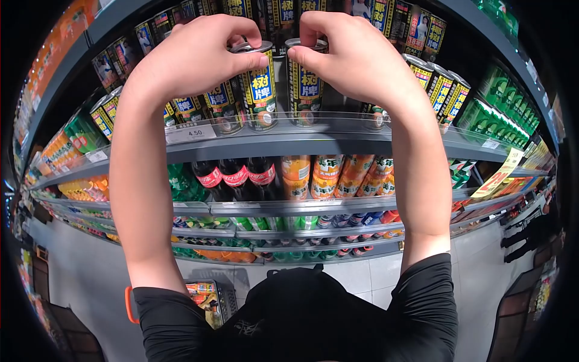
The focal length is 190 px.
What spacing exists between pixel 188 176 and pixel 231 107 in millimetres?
284

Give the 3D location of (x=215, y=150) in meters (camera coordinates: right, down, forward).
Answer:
(-0.119, -0.058, 0.287)

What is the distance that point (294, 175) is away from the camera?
0.40 metres

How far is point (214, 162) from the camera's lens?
386 millimetres

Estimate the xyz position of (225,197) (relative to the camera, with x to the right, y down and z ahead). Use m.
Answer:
(-0.171, 0.034, 0.494)

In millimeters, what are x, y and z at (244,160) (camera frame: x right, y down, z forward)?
(-90, -52, 384)

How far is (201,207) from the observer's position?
0.52 meters

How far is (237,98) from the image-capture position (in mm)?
242

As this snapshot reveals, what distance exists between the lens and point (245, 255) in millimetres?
1222

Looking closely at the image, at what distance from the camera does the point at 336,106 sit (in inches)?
12.31

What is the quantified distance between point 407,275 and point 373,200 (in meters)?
0.32

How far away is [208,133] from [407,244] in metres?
0.37

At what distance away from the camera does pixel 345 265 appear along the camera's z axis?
57.98 inches

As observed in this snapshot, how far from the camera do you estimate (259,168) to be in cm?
39.0

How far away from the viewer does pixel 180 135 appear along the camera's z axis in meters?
0.27

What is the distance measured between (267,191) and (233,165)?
0.13m
